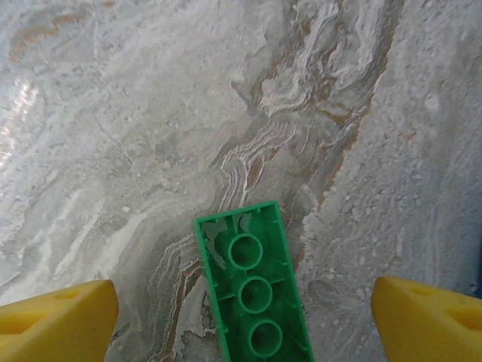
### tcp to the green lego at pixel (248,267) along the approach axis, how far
~1.3 cm

